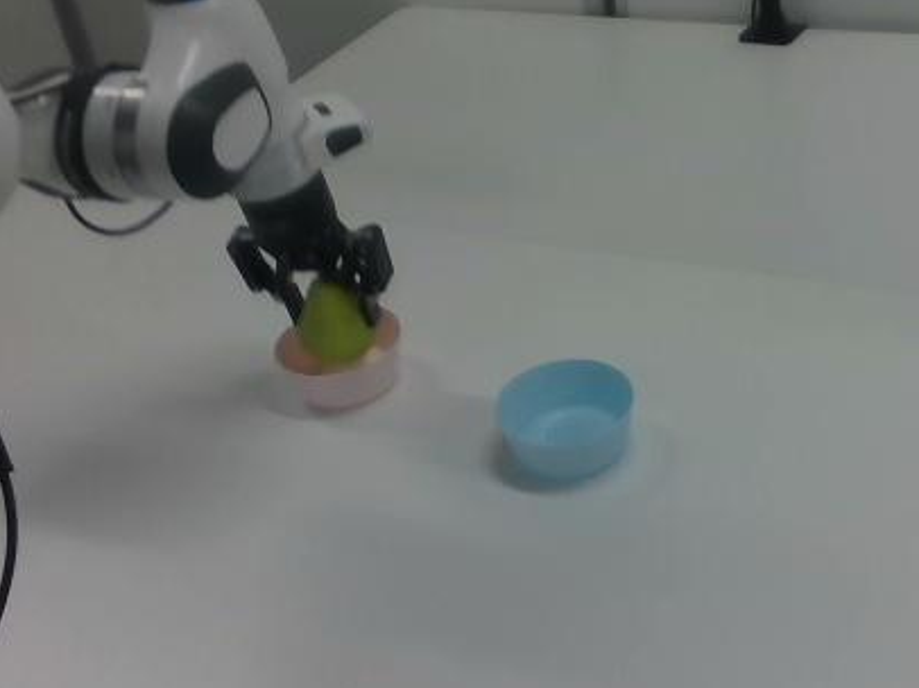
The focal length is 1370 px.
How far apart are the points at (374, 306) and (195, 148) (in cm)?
29.1
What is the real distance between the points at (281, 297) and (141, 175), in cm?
27.7
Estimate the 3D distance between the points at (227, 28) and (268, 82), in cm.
5.8
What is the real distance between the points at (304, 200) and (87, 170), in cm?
18.9
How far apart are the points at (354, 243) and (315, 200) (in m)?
0.056
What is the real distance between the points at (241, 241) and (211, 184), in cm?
21.2
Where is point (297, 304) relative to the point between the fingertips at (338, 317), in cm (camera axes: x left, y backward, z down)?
3.7, 0.2, -1.3
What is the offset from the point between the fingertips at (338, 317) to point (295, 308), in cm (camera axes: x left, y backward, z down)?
3.9, 0.6, -0.8
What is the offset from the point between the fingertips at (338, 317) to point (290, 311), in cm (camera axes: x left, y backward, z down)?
4.2, 1.0, -0.6
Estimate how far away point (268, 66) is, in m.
1.068
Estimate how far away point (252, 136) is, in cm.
103.5
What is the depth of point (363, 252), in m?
1.187
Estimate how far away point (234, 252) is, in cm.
122.2
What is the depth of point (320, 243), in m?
1.193
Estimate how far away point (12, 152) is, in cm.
81.2
